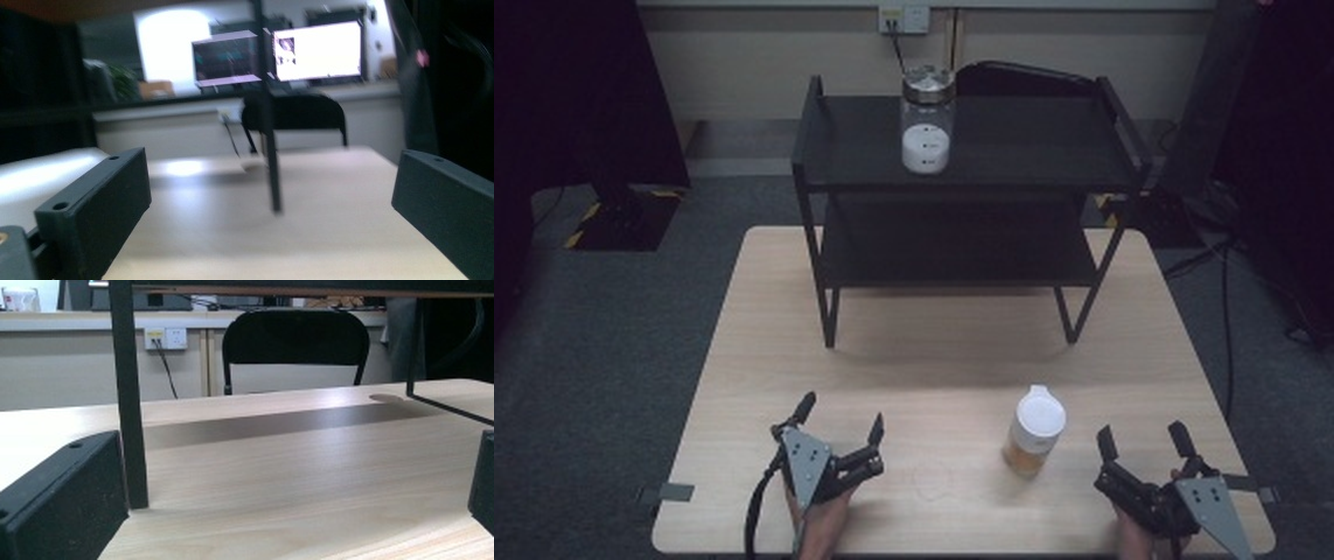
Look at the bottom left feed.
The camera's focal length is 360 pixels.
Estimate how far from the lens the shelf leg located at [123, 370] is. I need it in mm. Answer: Depth: 244 millimetres.
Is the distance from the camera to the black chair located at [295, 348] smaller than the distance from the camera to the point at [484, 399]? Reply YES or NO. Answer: NO
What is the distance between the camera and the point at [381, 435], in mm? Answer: Its depth is about 436 millimetres.
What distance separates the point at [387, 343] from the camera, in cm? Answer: It's 167.5 centimetres away.
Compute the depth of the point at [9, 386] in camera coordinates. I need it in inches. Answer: The camera is 53.7 inches from the point at [9, 386].
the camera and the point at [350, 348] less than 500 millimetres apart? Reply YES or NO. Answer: NO
